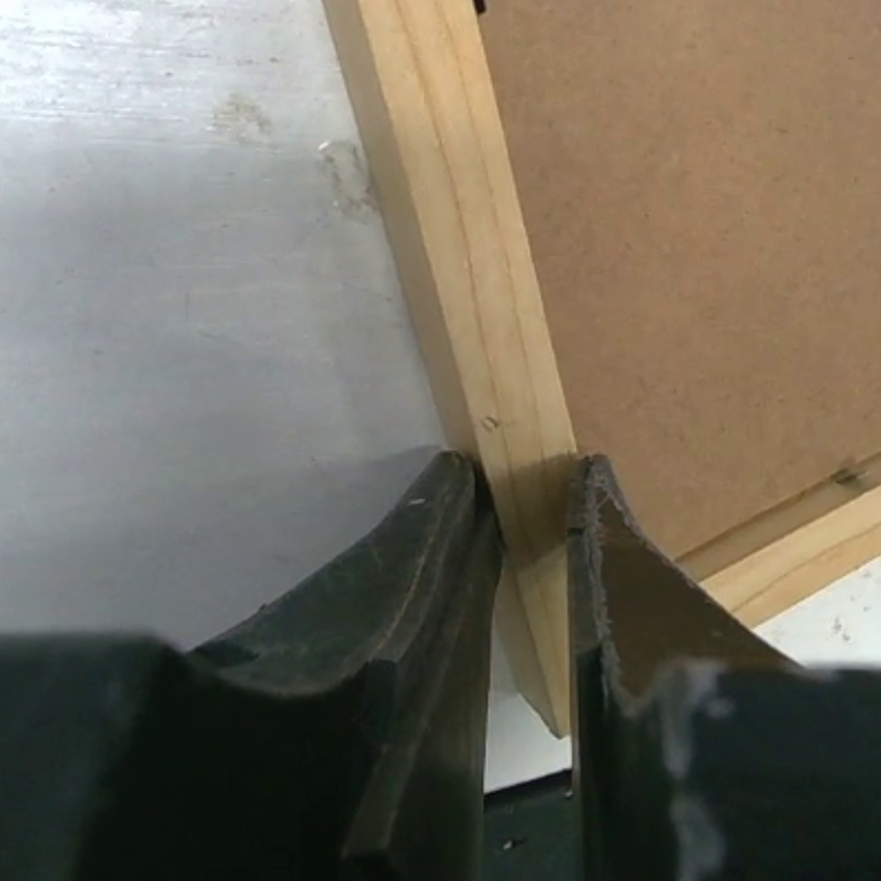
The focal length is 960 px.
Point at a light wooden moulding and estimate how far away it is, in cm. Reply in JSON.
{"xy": [411, 109], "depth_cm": 12.8}
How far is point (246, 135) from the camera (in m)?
0.128
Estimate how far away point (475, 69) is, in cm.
13.1
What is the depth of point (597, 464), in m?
0.134
